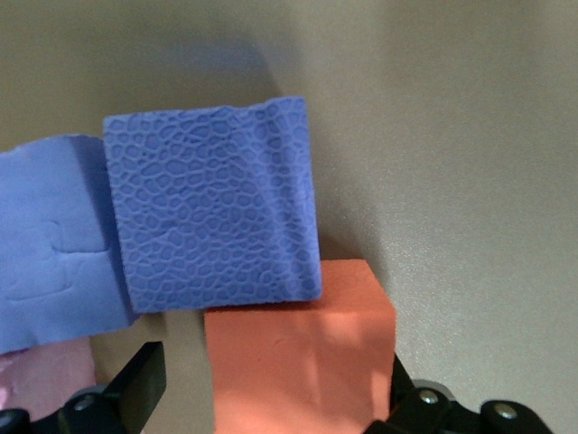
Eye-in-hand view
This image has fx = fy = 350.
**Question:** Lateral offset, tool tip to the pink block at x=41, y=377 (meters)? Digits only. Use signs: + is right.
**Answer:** -0.085

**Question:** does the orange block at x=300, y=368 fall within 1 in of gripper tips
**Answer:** no

